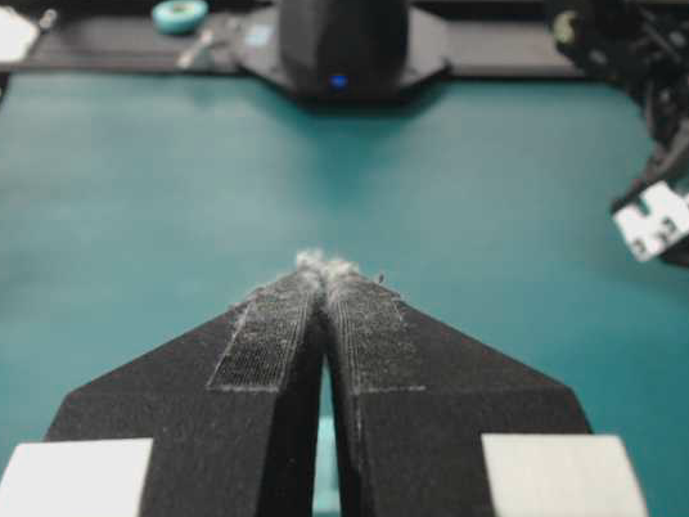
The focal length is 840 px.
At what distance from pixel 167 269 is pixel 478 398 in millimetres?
343

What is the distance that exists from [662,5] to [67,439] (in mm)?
681

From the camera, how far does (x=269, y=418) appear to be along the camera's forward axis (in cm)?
8.9

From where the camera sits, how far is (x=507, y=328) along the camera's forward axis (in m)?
0.397

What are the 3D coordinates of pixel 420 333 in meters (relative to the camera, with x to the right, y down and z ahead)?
(0.011, 0.010, 0.116)

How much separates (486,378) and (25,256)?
14.63 inches

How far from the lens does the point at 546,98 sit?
588mm

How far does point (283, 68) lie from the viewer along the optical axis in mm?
563

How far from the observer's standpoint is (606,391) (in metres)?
0.368

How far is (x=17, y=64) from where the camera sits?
579 mm

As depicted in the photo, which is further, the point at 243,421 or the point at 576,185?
the point at 576,185

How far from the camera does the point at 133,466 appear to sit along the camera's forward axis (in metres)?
0.080

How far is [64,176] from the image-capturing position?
483mm

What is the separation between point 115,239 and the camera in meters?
0.438

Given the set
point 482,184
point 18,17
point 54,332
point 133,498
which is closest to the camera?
point 133,498

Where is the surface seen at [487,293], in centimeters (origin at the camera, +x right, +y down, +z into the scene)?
(7.1, 1.8, 41.7)

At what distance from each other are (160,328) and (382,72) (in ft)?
0.860

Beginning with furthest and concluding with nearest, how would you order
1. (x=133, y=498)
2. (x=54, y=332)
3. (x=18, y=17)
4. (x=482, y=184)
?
(x=18, y=17)
(x=482, y=184)
(x=54, y=332)
(x=133, y=498)

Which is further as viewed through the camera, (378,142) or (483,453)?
(378,142)

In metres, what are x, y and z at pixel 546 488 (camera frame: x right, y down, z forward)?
(0.019, 0.021, 0.078)

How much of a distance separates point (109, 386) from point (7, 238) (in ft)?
1.219

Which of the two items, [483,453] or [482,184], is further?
[482,184]

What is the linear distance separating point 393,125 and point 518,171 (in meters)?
0.090
